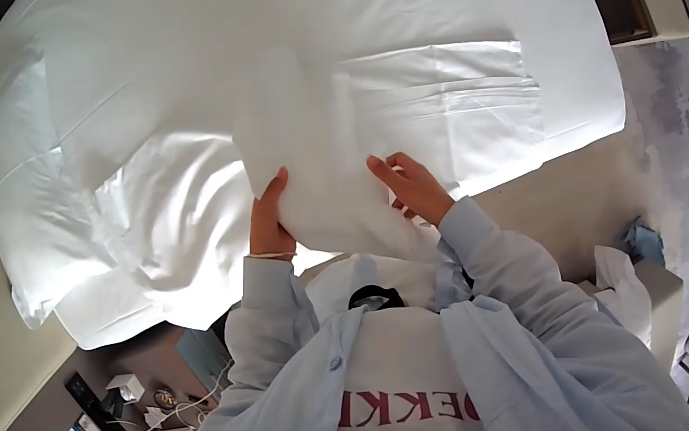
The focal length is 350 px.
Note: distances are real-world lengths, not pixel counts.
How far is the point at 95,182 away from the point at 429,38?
872mm

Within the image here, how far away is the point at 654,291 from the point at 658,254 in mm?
564

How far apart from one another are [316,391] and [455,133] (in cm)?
61.7

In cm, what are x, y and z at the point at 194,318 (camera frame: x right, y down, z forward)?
(-39.6, 25.9, 81.2)

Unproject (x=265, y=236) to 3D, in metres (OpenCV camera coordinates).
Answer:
(-0.093, 0.023, 0.399)

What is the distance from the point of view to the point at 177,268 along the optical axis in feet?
2.543

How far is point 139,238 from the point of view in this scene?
771 mm

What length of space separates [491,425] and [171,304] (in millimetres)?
849

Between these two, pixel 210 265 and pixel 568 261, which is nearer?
pixel 210 265

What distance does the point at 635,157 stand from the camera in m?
1.218

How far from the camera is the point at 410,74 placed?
67.3cm

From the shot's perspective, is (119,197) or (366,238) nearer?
(366,238)

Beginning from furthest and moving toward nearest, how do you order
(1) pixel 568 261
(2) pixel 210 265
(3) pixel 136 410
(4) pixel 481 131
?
(1) pixel 568 261 > (3) pixel 136 410 > (2) pixel 210 265 > (4) pixel 481 131

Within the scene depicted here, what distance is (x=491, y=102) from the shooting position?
68.4 cm

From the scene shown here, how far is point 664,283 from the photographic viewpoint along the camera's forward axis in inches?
35.21

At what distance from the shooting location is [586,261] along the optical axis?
129.1 centimetres

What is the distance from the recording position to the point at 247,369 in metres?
0.363

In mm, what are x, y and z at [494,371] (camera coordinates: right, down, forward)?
(101, 103, 199)

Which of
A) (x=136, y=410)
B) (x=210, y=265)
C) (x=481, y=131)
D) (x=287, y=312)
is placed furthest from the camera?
(x=136, y=410)

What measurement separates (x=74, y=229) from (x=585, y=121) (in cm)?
130.5

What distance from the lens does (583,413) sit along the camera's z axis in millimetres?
144

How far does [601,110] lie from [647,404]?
82.4 centimetres
